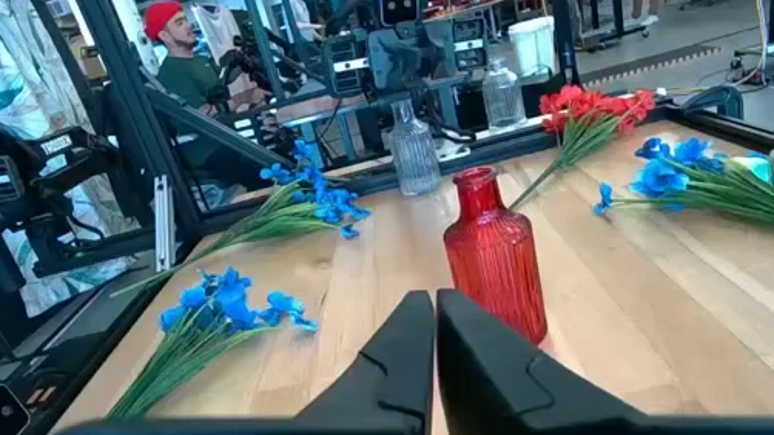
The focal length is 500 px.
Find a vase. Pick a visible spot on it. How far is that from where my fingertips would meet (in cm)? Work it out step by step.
Where the fingertips would meet: at (424, 315), depth: about 10.9 cm
Vase: at (489, 239), depth: about 30.2 cm
Forward = object depth - fingertip depth = 30.2 - 10.9 = 19.3 cm
Right of the fingertips: about 5.8 cm
Down from the fingertips: about -1.3 cm
Distance = sqrt(forward^2 + right^2 + down^2) = sqrt(19.3^2 + 5.8^2 + (-1.3)^2) = 20.2 cm
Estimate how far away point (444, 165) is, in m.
0.733
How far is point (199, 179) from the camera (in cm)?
82.7
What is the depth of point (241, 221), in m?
0.773
